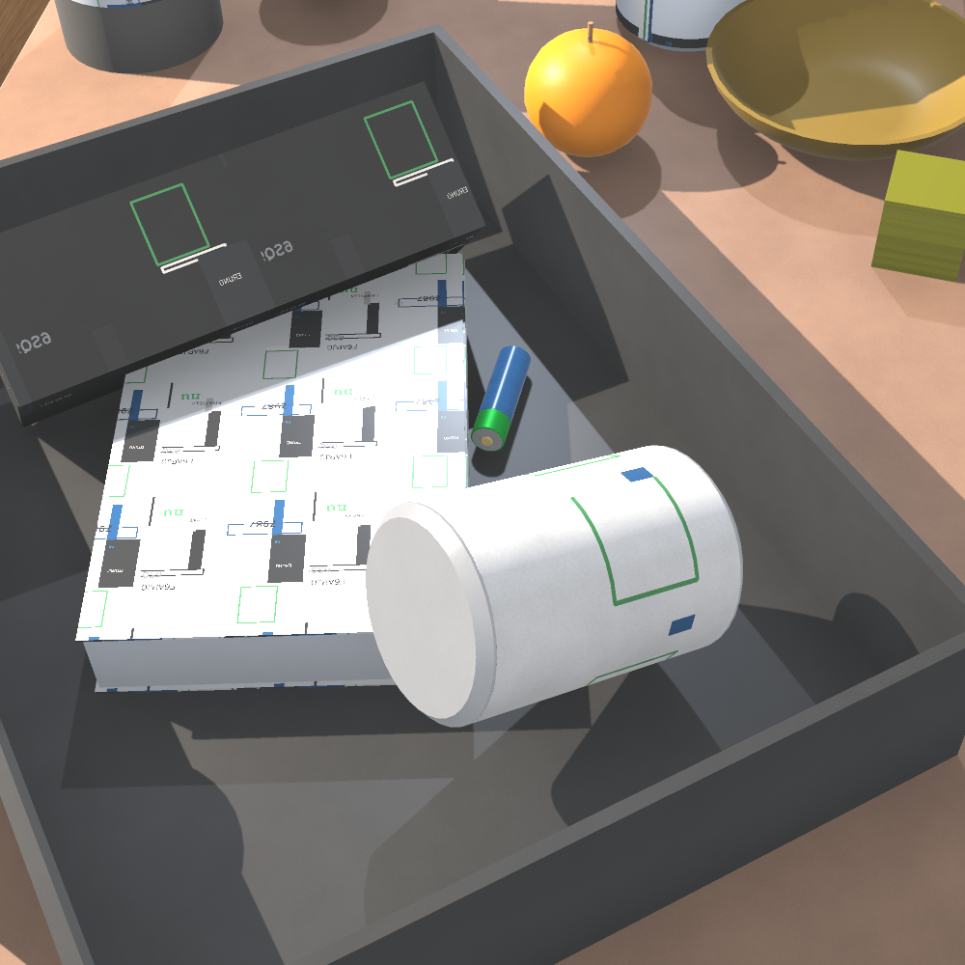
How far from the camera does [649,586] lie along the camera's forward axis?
508mm

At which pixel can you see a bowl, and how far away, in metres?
[842, 73], 0.826 metres

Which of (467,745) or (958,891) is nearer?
(958,891)

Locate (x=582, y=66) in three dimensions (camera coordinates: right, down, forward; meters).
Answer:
(0.047, -0.198, 0.748)

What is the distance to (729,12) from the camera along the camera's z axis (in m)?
0.815

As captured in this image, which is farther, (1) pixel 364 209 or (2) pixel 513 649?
(1) pixel 364 209

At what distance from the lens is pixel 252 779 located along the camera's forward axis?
1.817 ft

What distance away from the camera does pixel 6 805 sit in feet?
1.533

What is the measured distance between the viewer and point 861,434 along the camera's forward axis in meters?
0.660

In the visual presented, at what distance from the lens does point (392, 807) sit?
1.788 feet

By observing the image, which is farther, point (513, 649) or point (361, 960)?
point (513, 649)

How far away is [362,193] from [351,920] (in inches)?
11.56

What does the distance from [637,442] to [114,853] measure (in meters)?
0.266

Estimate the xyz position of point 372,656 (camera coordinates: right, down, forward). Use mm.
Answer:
(-40, 63, 569)

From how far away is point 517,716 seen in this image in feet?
1.865

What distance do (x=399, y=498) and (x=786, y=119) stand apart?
1.106 ft

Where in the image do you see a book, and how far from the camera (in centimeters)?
(275, 489), 60.0 centimeters

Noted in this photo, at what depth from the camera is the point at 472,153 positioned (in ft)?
2.453

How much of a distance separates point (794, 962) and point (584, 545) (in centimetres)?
15.1
